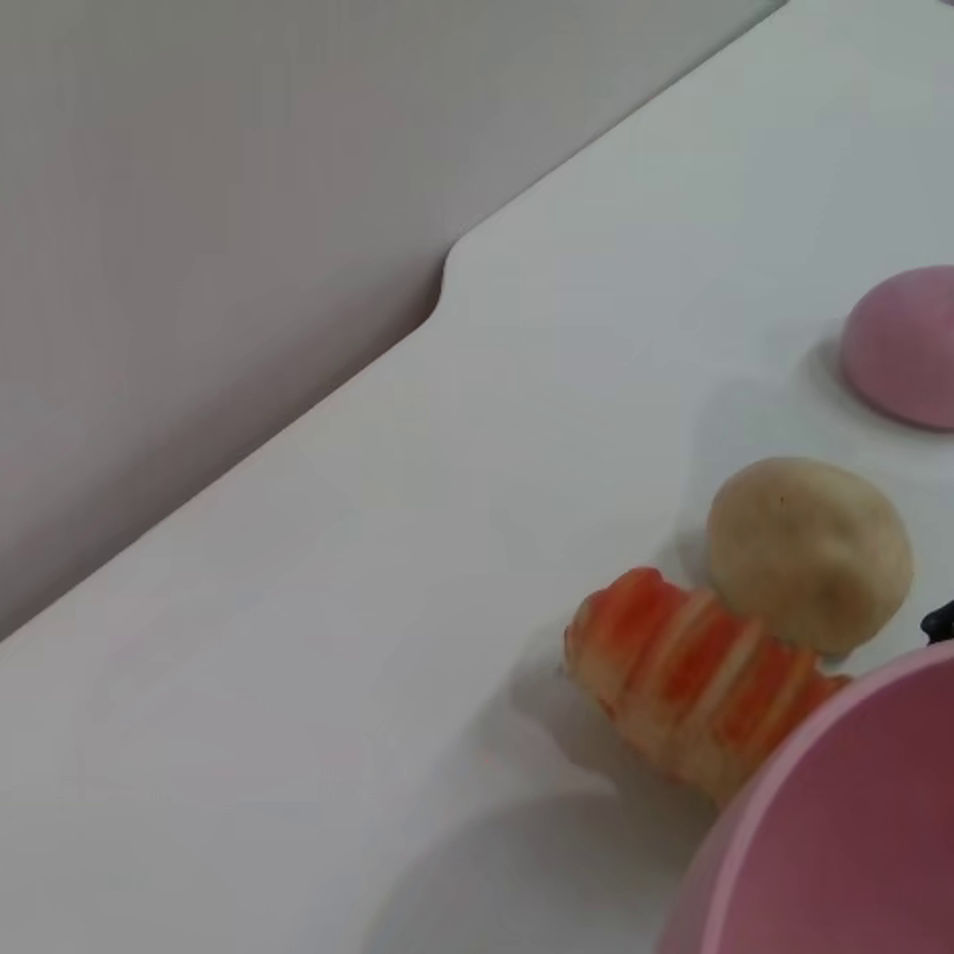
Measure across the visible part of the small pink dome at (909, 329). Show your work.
Real size ≈ 5.9 cm
Endpoints: (909, 271), (909, 426)
Size in pixels = 426 − 271 = 155 px
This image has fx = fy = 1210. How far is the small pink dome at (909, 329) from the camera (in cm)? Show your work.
Depth = focal length × real size / size in pixels = 1210 × 5.9 / 155 = 46.1 cm
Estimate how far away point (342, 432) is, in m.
0.455
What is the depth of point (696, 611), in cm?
33.5
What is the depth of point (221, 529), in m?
0.421
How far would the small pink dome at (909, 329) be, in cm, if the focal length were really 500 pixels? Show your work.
Depth = focal length × real size / size in pixels = 500 × 5.9 / 155 = 19.0 cm
